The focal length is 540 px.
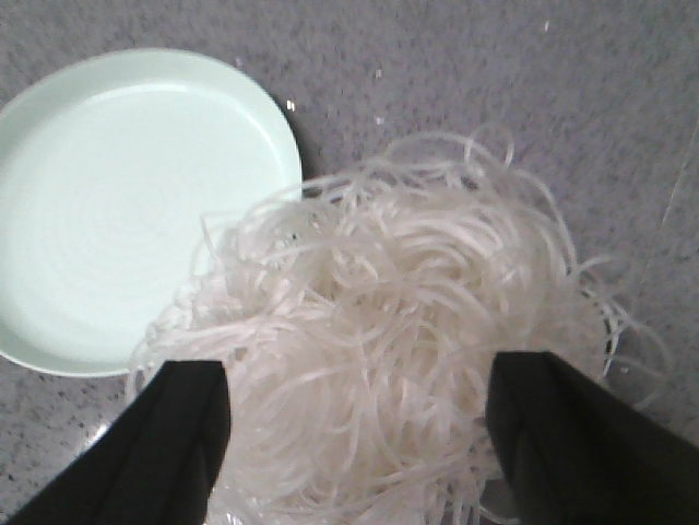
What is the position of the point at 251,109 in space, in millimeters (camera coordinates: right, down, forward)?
(-53, -78, 300)

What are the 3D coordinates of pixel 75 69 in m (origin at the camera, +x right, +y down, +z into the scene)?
(-0.153, -0.102, 0.307)

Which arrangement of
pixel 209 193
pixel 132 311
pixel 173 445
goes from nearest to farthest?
pixel 173 445 < pixel 132 311 < pixel 209 193

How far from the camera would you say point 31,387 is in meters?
0.262

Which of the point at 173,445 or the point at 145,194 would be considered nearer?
the point at 173,445

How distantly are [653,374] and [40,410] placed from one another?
0.289 m

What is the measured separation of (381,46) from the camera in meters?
0.328

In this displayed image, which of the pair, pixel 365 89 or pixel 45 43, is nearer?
pixel 365 89

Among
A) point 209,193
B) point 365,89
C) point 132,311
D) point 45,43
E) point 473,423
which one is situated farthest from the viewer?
point 45,43

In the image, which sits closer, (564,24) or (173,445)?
(173,445)

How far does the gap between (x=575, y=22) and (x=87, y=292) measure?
31.8 centimetres

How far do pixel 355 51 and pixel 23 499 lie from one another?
29.0 centimetres

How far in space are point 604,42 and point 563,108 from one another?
5.6cm

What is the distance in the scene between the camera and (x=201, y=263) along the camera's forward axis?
10.90 inches

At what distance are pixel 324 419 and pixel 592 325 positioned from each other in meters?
0.120

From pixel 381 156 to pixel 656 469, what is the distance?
0.786 ft

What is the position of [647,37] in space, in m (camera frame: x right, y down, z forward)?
(0.179, -0.126, 0.323)

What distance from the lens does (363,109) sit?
311 millimetres

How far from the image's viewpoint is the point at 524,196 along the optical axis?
28.6cm

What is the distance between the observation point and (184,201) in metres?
0.292

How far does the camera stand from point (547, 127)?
30.3 cm

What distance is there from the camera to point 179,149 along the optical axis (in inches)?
11.99

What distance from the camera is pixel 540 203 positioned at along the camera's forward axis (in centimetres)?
28.5
